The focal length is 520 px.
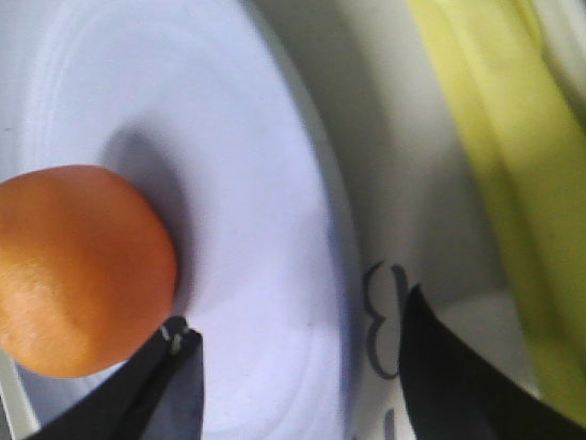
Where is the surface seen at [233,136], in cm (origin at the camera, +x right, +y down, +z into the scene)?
(-1.9, -2.7, 17.0)

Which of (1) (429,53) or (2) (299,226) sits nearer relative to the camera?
(1) (429,53)

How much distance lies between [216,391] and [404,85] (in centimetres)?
12.8

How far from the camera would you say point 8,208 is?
0.16m

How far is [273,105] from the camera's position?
157mm

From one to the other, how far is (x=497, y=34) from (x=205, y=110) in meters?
0.10

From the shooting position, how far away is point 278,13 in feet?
0.49

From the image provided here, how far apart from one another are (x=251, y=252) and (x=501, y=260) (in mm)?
81

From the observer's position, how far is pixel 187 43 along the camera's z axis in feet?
0.58

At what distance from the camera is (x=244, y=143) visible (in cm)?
16.7

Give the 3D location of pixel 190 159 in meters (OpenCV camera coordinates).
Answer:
(-0.036, -0.021, 0.186)

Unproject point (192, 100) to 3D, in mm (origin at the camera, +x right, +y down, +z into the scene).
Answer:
(-35, -41, 180)

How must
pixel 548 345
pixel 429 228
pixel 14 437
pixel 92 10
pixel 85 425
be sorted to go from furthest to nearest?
pixel 14 437
pixel 92 10
pixel 429 228
pixel 548 345
pixel 85 425

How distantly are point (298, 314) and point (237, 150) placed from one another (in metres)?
0.06

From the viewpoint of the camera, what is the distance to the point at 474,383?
0.08 metres

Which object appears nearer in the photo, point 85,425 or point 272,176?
point 85,425

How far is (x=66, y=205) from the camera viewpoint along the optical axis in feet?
0.52

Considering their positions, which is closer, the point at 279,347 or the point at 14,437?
the point at 279,347

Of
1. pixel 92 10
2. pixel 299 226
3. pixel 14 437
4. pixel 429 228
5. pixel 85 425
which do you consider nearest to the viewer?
pixel 85 425

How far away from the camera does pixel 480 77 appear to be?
103mm

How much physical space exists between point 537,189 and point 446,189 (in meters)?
0.03

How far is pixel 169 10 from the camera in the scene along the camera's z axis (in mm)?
179
